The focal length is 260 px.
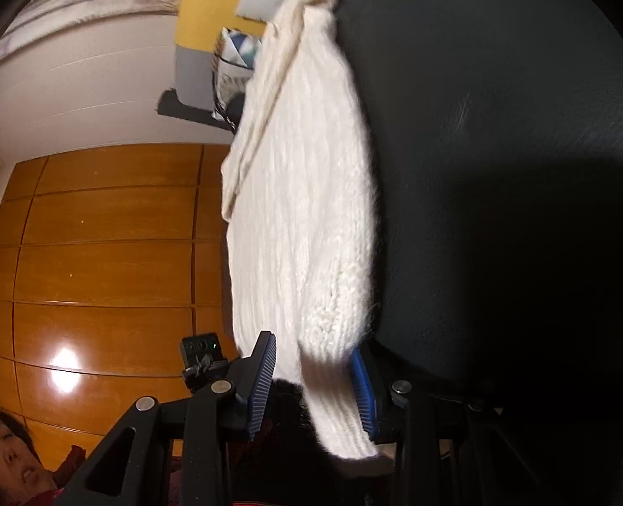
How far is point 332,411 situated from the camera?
115 millimetres

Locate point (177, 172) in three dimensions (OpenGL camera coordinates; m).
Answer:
(-0.897, 0.554, -1.512)

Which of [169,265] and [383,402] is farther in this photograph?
[169,265]

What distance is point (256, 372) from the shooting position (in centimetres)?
8.7

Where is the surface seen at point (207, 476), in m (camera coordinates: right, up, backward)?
(-0.023, -0.049, -0.037)

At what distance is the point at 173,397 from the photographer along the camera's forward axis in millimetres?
1098

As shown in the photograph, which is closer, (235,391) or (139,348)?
(235,391)

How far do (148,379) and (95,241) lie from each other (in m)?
0.875

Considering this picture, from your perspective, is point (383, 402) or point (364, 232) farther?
point (364, 232)

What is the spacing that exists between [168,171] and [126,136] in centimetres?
48.1

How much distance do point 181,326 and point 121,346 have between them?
39.1 centimetres

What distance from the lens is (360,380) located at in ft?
0.284

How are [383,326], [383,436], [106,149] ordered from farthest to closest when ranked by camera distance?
[106,149] > [383,326] > [383,436]

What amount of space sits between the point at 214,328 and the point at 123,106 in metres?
1.529

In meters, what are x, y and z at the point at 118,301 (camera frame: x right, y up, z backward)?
(-1.085, -0.257, -1.132)

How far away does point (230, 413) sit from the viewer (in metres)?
0.066

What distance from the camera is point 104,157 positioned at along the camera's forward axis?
131.3cm

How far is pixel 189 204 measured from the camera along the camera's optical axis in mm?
1481

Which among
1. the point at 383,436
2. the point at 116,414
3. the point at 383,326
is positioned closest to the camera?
the point at 383,436

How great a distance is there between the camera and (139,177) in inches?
54.70

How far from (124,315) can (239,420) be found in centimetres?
149.9

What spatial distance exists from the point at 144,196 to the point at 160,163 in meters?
0.281

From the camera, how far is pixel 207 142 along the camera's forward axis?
1.665 metres
